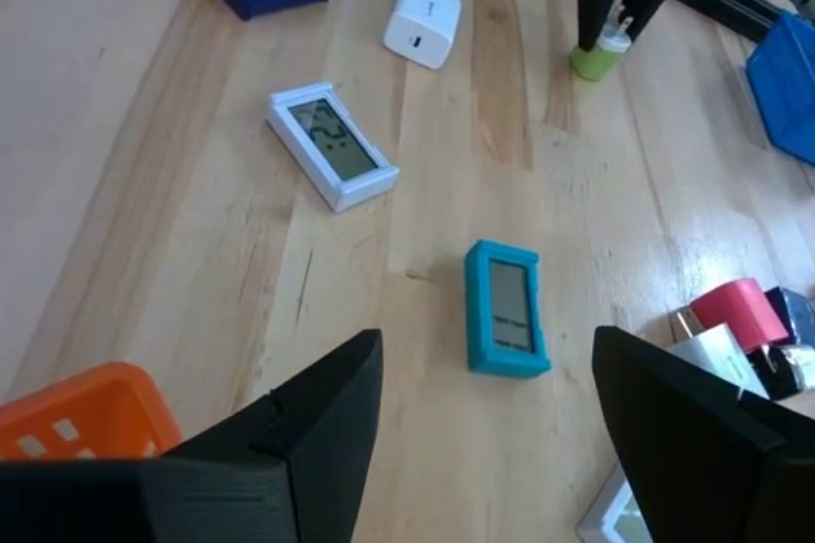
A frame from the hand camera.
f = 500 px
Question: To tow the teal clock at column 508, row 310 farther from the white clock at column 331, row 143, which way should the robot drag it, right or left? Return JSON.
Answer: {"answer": "right"}

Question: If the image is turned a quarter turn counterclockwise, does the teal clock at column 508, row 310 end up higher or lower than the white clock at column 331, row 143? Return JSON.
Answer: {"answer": "higher"}

